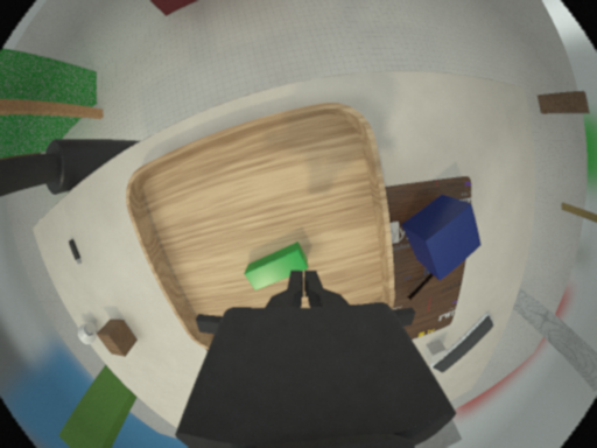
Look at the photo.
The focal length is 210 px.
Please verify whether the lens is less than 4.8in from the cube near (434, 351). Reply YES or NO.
NO
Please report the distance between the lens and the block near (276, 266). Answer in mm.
Approximately 199mm.
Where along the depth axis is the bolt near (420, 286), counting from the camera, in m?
0.226m from the camera.
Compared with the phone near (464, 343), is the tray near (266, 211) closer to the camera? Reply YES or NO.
YES
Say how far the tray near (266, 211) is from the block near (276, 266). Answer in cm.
Looks like 5.4cm.
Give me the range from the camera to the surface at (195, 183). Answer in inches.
Close to 7.8in.
